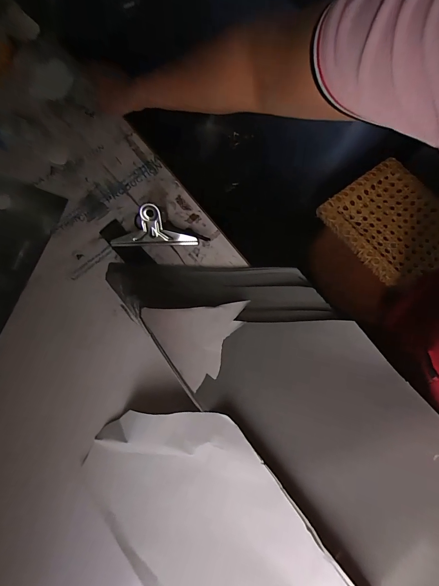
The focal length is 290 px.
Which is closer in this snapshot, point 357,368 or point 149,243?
point 357,368

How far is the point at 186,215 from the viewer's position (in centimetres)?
52.0

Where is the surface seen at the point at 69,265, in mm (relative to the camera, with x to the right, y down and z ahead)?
(-262, -48, 503)

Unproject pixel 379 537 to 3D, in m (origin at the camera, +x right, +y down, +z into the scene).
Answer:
(0.220, 0.336, 0.396)

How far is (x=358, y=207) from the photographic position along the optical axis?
686 mm

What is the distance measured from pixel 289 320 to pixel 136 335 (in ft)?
0.821

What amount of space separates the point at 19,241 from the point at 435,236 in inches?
34.01

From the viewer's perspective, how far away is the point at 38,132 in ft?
1.774

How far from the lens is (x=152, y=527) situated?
428 millimetres

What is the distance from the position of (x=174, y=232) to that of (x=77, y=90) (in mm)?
353

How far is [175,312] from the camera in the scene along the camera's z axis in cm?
43.3

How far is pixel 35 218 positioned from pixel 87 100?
0.252m

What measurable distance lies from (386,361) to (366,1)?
408mm

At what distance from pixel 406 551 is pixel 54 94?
954 millimetres

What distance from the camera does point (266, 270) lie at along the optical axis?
495 millimetres

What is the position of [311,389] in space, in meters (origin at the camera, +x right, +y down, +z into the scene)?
(0.139, 0.146, 0.437)

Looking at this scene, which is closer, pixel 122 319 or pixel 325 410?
pixel 325 410

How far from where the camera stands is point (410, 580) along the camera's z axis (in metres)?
0.390

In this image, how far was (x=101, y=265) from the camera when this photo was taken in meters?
0.503

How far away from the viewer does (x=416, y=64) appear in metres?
0.184

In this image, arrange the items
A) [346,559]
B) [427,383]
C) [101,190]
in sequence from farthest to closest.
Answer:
[101,190]
[427,383]
[346,559]

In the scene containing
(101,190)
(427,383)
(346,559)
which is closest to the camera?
(346,559)
